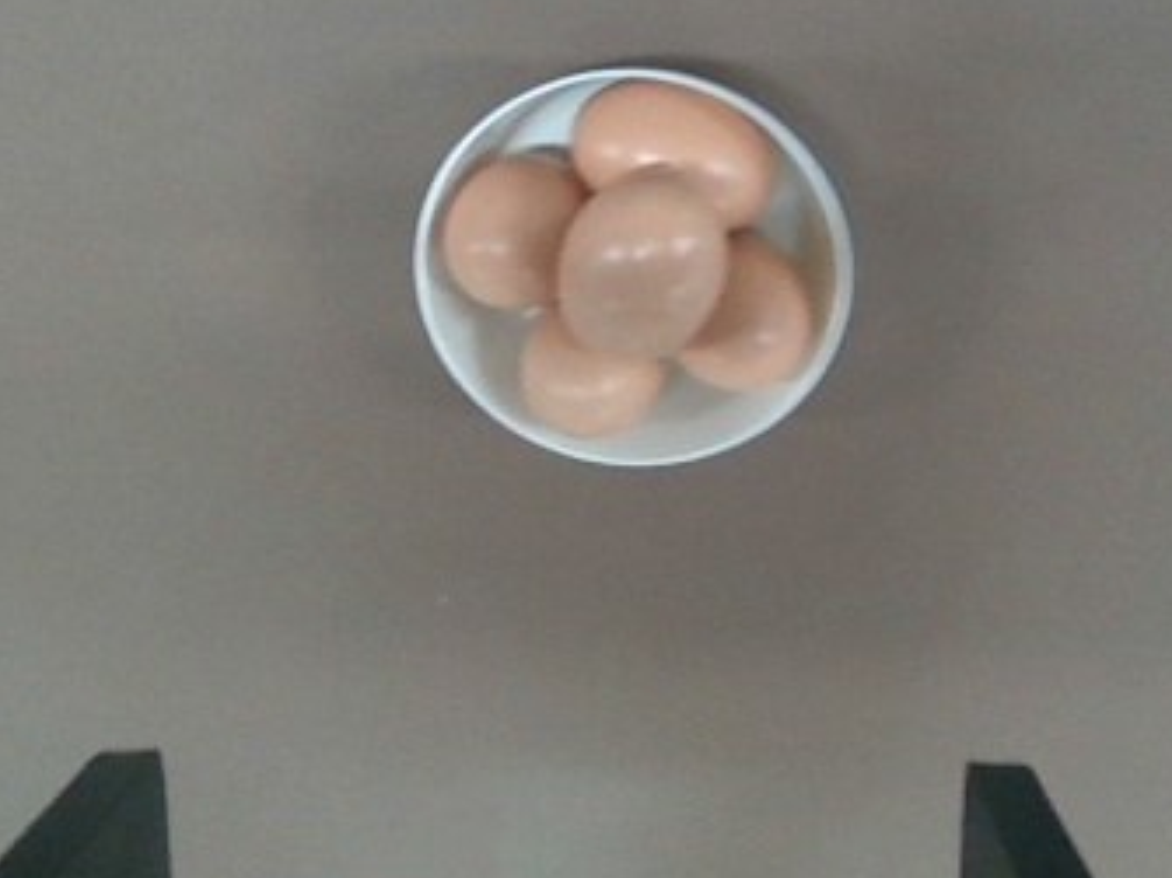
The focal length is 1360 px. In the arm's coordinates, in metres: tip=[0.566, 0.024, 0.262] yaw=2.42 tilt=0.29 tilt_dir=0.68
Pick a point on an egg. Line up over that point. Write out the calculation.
Egg: pixel (645, 120)
Spot straight below the gripper: (653, 212)
Offset right in the picture ≈ -0.002 m
Offset up in the picture ≈ 0.021 m
Picture right, in the arm's axes = (cos(yaw), sin(yaw)) = (cos(2.42), sin(2.42)) = (-0.751, 0.661)
Picture up, in the arm's axes = (-sin(yaw), cos(yaw)) = (-0.661, -0.751)
Move = offset right × picture right + offset up × picture up = -0.002 × (-0.751, 0.661) + 0.021 × (-0.661, -0.751) = (-0.012, -0.017) m
Target = tip + move = (0.566, 0.024) + (-0.012, -0.017) = (0.554, 0.007) m
Distance to move = √((-0.012)² + (-0.017)²) = 0.021 m
Lined up already (within 0.02 m)? 0.021 ≥ 0.02, so no
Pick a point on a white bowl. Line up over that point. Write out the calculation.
White bowl: pixel (694, 425)
Spot straight below the gripper: (653, 212)
Offset right in the picture ≈ 0.009 m
Offset up in the picture ≈ -0.074 m
Picture right, in the arm's axes = (cos(yaw), sin(yaw)) = (cos(2.42), sin(2.42)) = (-0.751, 0.661)
Picture up, in the arm's axes = (-sin(yaw), cos(yaw)) = (-0.661, -0.751)
Move = offset right × picture right + offset up × picture up = 0.009 × (-0.751, 0.661) + (-0.074) × (-0.661, -0.751) = (0.042, 0.062) m
Target = tip + move = (0.566, 0.024) + (0.042, 0.062) = (0.608, 0.086) m
Distance to move = √(0.042² + 0.062²) = 0.075 m
Lined up already (within 0.02 m)? 0.075 ≥ 0.02, so no
